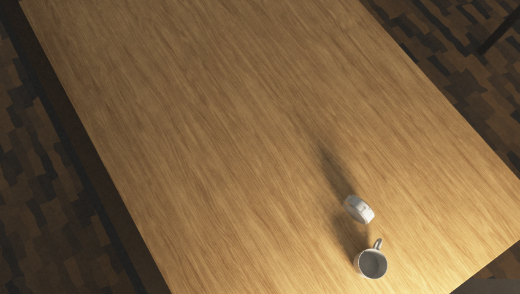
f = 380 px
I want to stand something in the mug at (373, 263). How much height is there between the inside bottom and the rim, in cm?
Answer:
6.4 centimetres
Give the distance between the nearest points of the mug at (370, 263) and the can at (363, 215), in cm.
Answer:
4.6 centimetres
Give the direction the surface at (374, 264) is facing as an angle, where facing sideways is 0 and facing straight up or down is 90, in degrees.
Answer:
89 degrees
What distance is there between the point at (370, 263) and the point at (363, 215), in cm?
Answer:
14.3 centimetres
